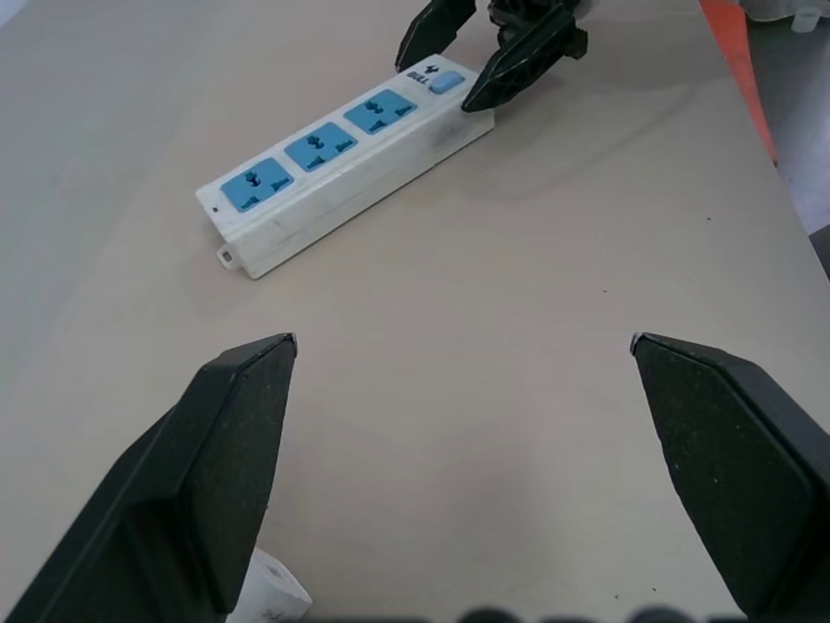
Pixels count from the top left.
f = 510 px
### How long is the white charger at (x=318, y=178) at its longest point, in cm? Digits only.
15.4

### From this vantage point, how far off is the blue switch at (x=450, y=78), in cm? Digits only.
28.8

